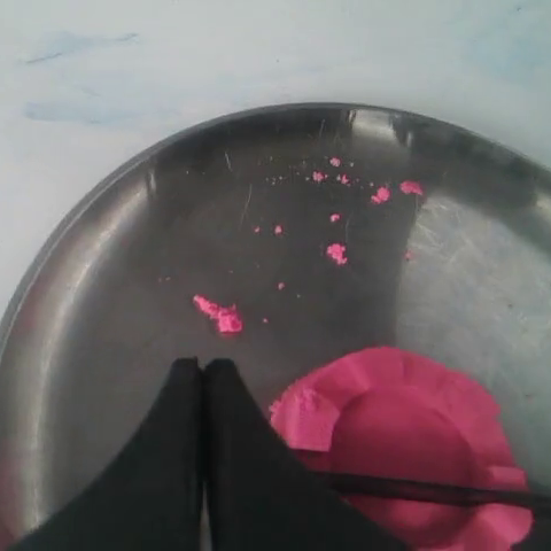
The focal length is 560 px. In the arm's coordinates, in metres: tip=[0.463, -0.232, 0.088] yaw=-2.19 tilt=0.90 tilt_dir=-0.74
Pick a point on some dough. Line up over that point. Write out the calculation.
Dough: pixel (404, 436)
Spot straight below the gripper: (169, 457)
Offset right in the image ≈ 0.060 m
Offset up in the image ≈ 0.002 m
Image right, in the arm's axes = (cos(yaw), sin(yaw)) = (cos(-2.19), sin(-2.19)) = (-0.580, -0.814)
Image up, in the arm's axes = (-sin(yaw), cos(yaw)) = (0.814, -0.580)
Move = offset right * image right + offset up * image up = 0.060 * (-0.580, -0.814) + 0.002 * (0.814, -0.580) = (-0.033, -0.050) m
New position = tip + move = (0.463, -0.232) + (-0.033, -0.050) = (0.430, -0.282) m
Length of the move = sqrt((-0.033)^2 + (-0.050)^2) = 0.060 m
Lined up before the move (within 0.02 m)? 0.060 >= 0.02, so no
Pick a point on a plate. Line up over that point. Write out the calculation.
Plate: pixel (95, 299)
Spot straight below the gripper: (169, 457)
Offset right in the image ≈ -0.028 m
Offset up in the image ≈ 0.049 m
Image right, in the arm's axes = (cos(yaw), sin(yaw)) = (cos(-2.19), sin(-2.19)) = (-0.580, -0.814)
Image up, in the arm's axes = (-sin(yaw), cos(yaw)) = (0.814, -0.580)
Move = offset right * image right + offset up * image up = -0.028 * (-0.580, -0.814) + 0.049 * (0.814, -0.580) = (0.056, -0.006) m
New position = tip + move = (0.463, -0.232) + (0.056, -0.006) = (0.519, -0.238) m
Length of the move = sqrt(0.056^2 + (-0.006)^2) = 0.056 m
Lined up before the move (within 0.02 m)? 0.056 >= 0.02, so no
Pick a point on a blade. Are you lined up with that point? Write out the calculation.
Blade: pixel (439, 493)
Spot straight below the gripper: (169, 457)
Offset right in the image ≈ 0.066 m
Offset up in the image ≈ -0.012 m
Image right, in the arm's axes = (cos(yaw), sin(yaw)) = (cos(-2.19), sin(-2.19)) = (-0.580, -0.814)
Image up, in the arm's axes = (-sin(yaw), cos(yaw)) = (0.814, -0.580)
Move = offset right * image right + offset up * image up = 0.066 * (-0.580, -0.814) + (-0.012) * (0.814, -0.580) = (-0.048, -0.047) m
New position = tip + move = (0.463, -0.232) + (-0.048, -0.047) = (0.415, -0.279) m
Length of the move = sqrt((-0.048)^2 + (-0.047)^2) = 0.067 m
Lined up (within 0.02 m)? 0.067 >= 0.02, so no
